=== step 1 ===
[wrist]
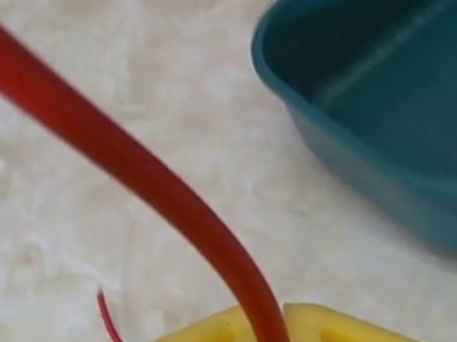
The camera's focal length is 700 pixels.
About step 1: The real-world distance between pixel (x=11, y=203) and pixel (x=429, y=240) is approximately 0.234 m.
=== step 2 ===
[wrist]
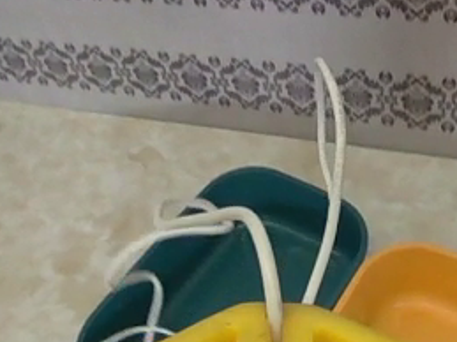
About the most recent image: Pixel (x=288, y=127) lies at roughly 0.756 m from the camera.
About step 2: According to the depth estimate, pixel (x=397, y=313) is 0.596 m from the camera.
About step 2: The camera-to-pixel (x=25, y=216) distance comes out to 0.762 m.
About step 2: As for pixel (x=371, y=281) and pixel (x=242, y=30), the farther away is pixel (x=242, y=30).
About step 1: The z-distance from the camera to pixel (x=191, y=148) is 0.387 m.
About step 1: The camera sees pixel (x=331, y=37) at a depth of 0.363 m.
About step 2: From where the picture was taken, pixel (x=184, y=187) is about 0.746 m away.
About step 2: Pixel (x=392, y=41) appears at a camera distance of 0.621 m.
